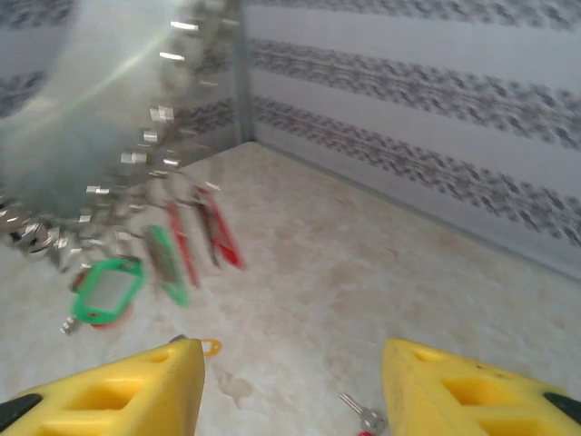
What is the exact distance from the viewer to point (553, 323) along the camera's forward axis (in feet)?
1.459

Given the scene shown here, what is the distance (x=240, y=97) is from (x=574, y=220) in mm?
744

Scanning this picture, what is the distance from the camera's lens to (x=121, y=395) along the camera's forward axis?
0.072 m

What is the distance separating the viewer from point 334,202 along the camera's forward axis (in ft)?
2.248

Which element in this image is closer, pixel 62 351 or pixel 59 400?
pixel 59 400

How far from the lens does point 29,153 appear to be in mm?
146

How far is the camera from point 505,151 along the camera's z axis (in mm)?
530

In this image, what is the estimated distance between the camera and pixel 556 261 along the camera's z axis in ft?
1.737

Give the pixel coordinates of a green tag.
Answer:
[107, 291]

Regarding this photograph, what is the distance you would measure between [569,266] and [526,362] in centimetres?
20.6

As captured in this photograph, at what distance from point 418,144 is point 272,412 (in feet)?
1.612

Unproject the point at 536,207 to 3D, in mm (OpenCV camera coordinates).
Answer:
(367, -21, 529)

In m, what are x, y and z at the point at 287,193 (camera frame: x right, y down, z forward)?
(-0.007, -0.058, 0.718)

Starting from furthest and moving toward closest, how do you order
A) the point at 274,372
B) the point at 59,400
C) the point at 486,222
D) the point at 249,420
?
the point at 486,222, the point at 274,372, the point at 249,420, the point at 59,400

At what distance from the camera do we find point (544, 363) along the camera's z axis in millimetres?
402

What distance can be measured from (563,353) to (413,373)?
0.465 meters

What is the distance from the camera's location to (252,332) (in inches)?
17.66

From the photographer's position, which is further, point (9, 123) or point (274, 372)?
point (274, 372)
